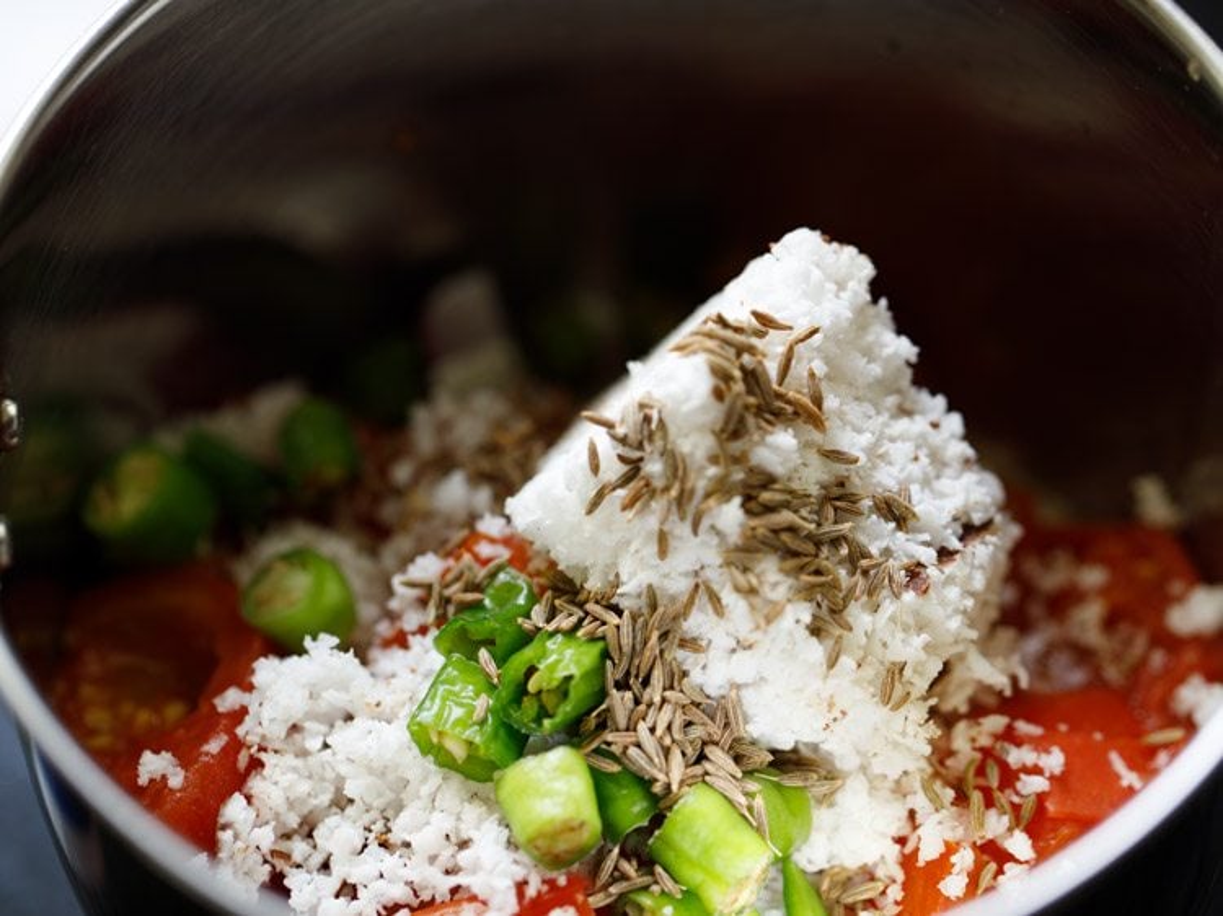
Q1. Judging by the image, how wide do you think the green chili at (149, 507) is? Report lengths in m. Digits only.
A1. 0.012

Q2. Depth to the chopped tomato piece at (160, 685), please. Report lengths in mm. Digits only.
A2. 216

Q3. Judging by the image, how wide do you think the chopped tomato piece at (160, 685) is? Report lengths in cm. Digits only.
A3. 2.3

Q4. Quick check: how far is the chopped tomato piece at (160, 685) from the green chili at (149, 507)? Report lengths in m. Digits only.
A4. 0.019

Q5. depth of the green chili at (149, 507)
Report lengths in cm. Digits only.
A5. 21.9

